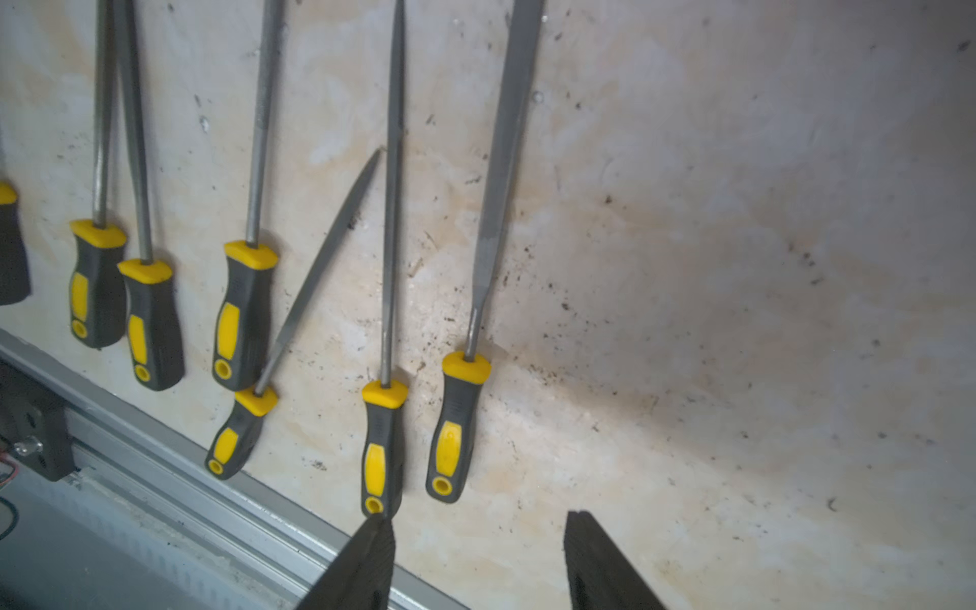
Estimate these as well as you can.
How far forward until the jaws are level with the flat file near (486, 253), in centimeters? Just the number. 4.5
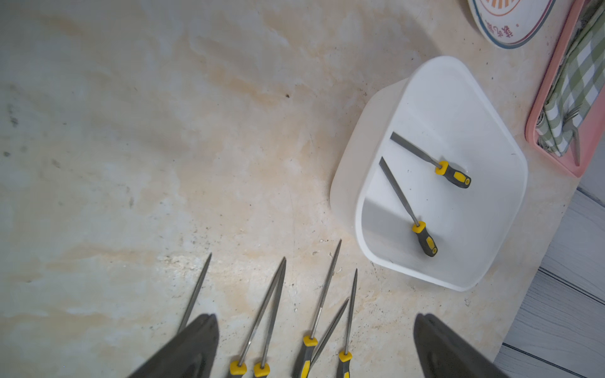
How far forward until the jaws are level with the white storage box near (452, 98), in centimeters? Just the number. 15.2
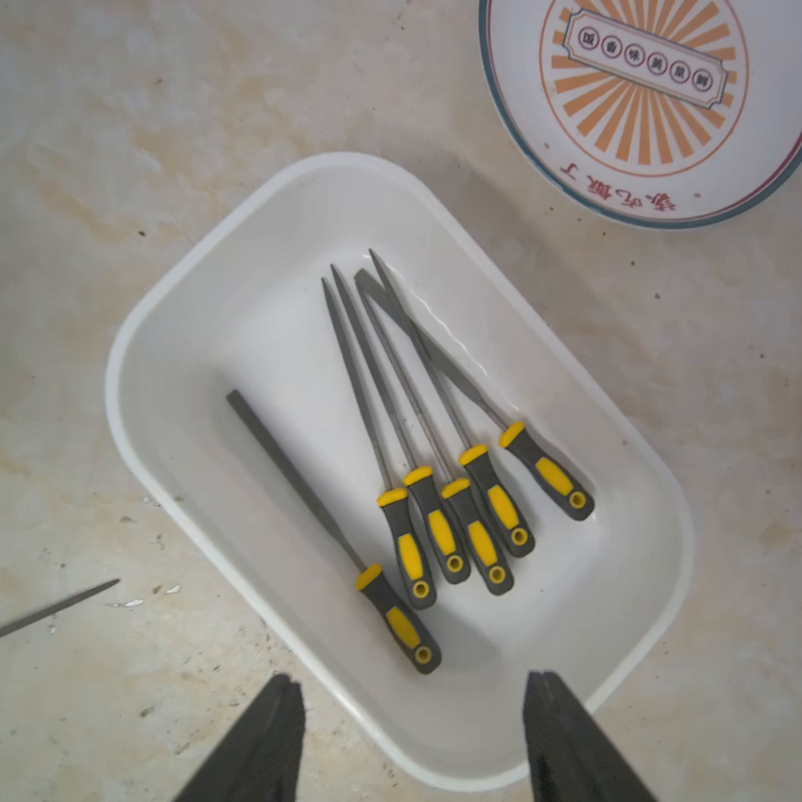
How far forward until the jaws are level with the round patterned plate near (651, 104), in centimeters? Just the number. 24.1
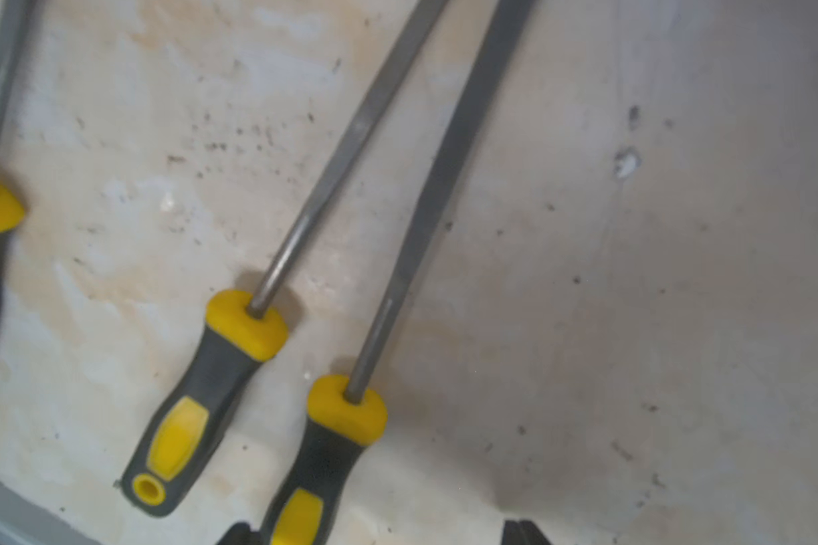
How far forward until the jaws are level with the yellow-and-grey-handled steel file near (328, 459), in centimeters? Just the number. 0.6
